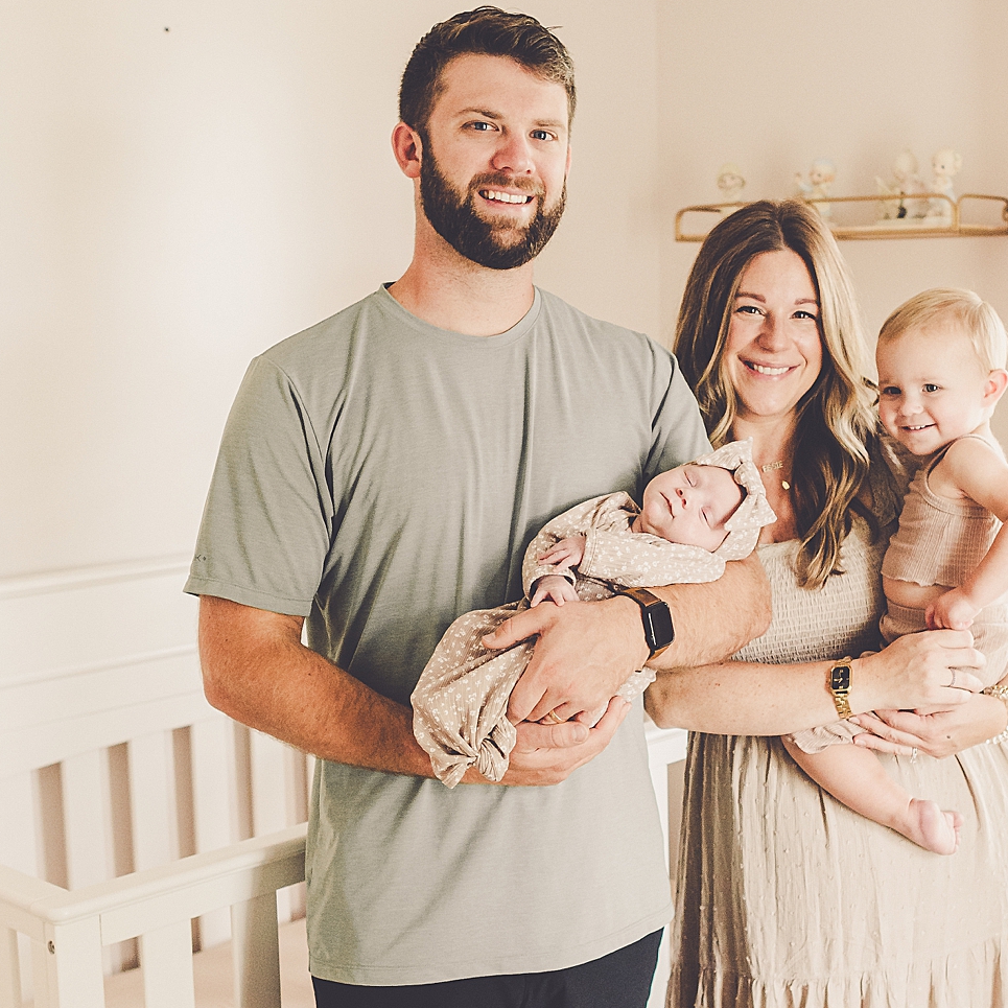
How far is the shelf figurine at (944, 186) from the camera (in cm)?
283.8
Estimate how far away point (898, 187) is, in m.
2.918
